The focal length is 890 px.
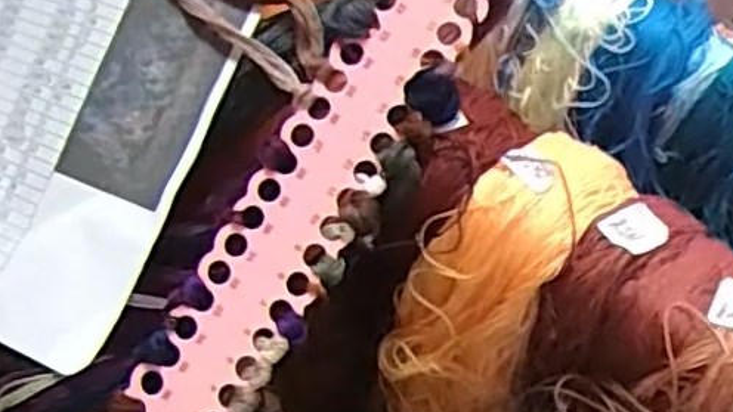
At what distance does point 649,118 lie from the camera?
561 mm

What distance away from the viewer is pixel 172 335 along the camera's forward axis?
0.43m

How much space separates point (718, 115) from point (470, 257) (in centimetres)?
21.5

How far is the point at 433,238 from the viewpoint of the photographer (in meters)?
0.43

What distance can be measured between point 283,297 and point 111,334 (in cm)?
10.1

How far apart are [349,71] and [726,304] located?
0.670 feet

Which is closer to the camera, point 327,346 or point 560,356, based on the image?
point 560,356

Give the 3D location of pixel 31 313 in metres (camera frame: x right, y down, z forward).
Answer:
(-0.175, 0.056, 0.461)

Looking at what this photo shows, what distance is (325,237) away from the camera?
0.43 metres

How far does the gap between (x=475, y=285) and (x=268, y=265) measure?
101 millimetres

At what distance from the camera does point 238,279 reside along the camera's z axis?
43.6 cm

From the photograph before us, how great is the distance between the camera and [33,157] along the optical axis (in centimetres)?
48.7

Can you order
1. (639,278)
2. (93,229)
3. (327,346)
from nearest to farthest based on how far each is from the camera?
(639,278), (93,229), (327,346)

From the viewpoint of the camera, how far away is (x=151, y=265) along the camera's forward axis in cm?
46.3

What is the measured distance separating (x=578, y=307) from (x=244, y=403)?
164 millimetres

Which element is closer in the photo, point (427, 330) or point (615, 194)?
point (615, 194)

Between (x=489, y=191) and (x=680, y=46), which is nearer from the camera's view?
(x=489, y=191)

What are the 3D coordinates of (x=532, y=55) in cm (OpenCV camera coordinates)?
(10.8, -9.8, 58.3)

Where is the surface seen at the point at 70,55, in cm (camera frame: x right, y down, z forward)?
(-16.6, -8.4, 49.5)

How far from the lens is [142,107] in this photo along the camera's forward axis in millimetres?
476

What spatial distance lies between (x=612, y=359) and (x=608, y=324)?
0.067 ft

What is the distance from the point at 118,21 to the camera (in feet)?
1.60

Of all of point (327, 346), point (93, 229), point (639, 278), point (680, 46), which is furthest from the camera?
point (327, 346)
